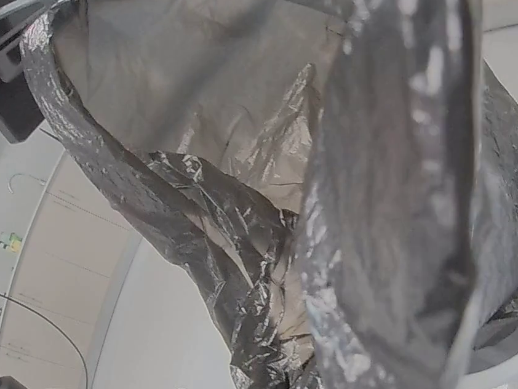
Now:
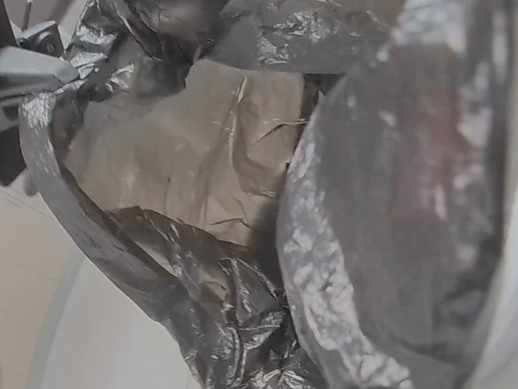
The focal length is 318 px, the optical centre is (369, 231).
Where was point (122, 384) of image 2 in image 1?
[187, 373]
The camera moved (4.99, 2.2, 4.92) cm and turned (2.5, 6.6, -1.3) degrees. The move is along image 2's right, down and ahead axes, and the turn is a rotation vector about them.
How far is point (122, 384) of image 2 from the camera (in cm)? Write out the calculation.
In image 1: (187, 373)
Lens distortion: too large to triangulate
Depth by eye ≈ 78.2 cm
